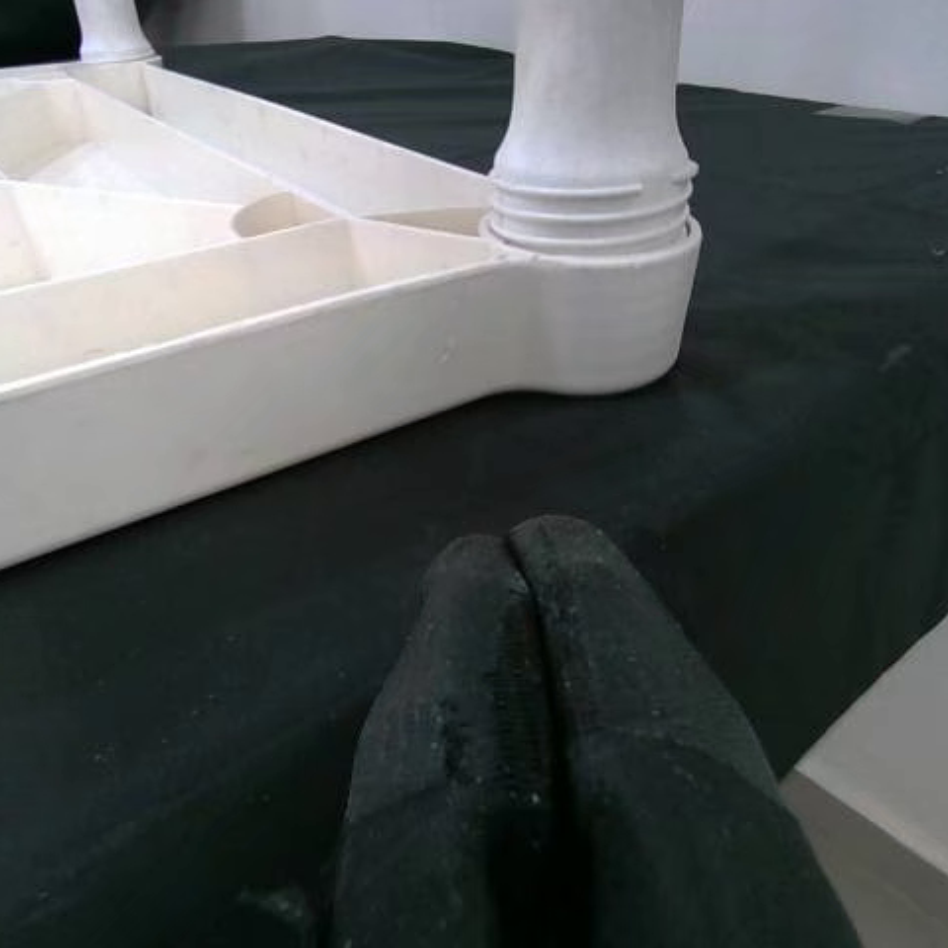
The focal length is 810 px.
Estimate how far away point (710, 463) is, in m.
0.187
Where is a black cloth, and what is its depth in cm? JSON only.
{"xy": [91, 745], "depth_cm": 12.7}
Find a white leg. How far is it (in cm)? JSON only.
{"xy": [595, 168], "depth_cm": 18.1}
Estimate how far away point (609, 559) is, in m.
0.083
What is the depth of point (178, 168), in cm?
28.2
